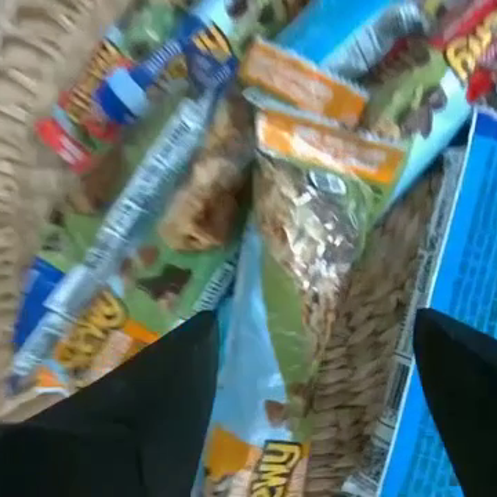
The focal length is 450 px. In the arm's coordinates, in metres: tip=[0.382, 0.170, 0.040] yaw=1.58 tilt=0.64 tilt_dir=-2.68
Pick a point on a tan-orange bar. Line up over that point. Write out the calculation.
Tan-orange bar: at (309, 235)
Where the gripper would land: (331, 328)
Offset right in the image ≈ -0.004 m
Offset up in the image ≈ 0.024 m
Image right, in the arm's axes = (cos(yaw), sin(yaw)) = (cos(1.58), sin(1.58)) = (-0.009, 1.000)
Image up, in the arm's axes = (-sin(yaw), cos(yaw)) = (-1.000, -0.009)
Move = offset right × image right + offset up × image up = -0.004 × (-0.009, 1.000) + 0.024 × (-1.000, -0.009) = (-0.024, -0.004) m
Goal = tip + move = (0.382, 0.170) + (-0.024, -0.004) = (0.358, 0.166) m
Length of the move = √((-0.024)² + (-0.004)²) = 0.024 m
Lined up already (within 0.02 m)? 0.024 ≥ 0.02, so no
